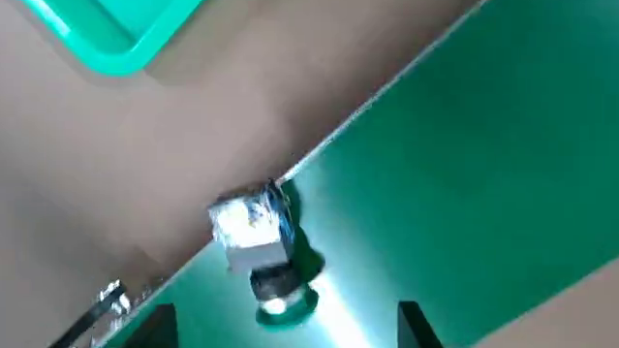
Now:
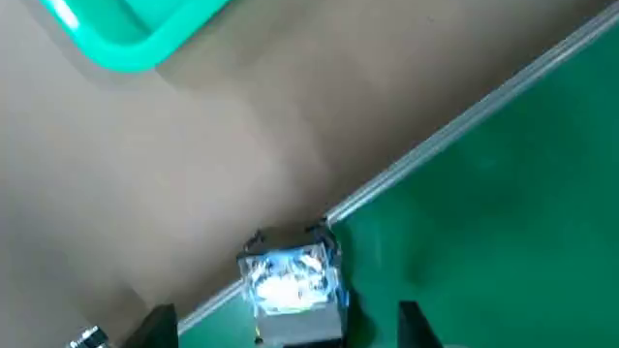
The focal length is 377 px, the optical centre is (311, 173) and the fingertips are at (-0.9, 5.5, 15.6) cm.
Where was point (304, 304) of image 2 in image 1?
[258, 239]
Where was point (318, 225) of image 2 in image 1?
[265, 182]
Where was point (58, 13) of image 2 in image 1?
[59, 31]
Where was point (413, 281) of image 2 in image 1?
[349, 220]
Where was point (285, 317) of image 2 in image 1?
[246, 250]
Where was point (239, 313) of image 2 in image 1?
[218, 254]
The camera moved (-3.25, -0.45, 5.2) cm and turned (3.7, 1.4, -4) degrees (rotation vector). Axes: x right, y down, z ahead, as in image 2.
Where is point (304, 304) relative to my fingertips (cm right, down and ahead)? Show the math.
Same point in image 1: (258, 239)
Lens distortion: small
Without the rotation = (258, 239) rotated by (-3.7, -1.4, 4) degrees = (242, 260)
Parallax in x = 242 - 304 = -62 px
Pixels from centre = 242 - 311 = -69 px
Depth = (focal length × move right - pixels from centre × move ahead) / parallax = (377 × (-3.25) - (-69) × 5.2) / (-62) = (-1225.25 - (-358.8)) / (-62) = -866.45 / (-62) = 14.0 cm
Right of the camera = (x - centre x) × depth / focal length = (304 - 311) × 14.0 / 377 = -0.3 cm
Down from the camera = (y - centre y) × depth / focal length = (304 - 173) × 14.0 / 377 = 4.9 cm
From the fingertips = (right, down, depth) - fingertips = (-0.3, 4.9, 14.0) - (-0.9, 5.5, 15.6) = (0.6, -0.6, -1.6) cm
Is that point where the fingertips would close? yes
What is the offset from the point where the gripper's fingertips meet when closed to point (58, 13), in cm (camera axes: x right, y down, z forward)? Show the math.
Same point in image 1: (59, 31)
Lens distortion: small
Without the rotation = (59, 31) rotated by (-3.7, -1.4, 4) degrees = (61, 39)
Parallax in y = 39 - 13 = 26 px
Pixels from centre = 39 - 173 = -134 px
Depth = (focal length × move down - pixels from centre × move ahead) / parallax = (377 × (-0.45) - (-134) × 5.2) / 26 = (-169.65 - (-696.8)) / 26 = 527.15 / 26 = 20.3 cm
Right of the camera ≈ -13.8 cm
Down from the camera ≈ -8.7 cm
From the fingertips = (right, down, depth) - fingertips = (-13.8, -8.7, 20.3) - (-0.9, 5.5, 15.6) = (-12.9, -14.2, 4.7) cm
Is that point where the fingertips would close? no
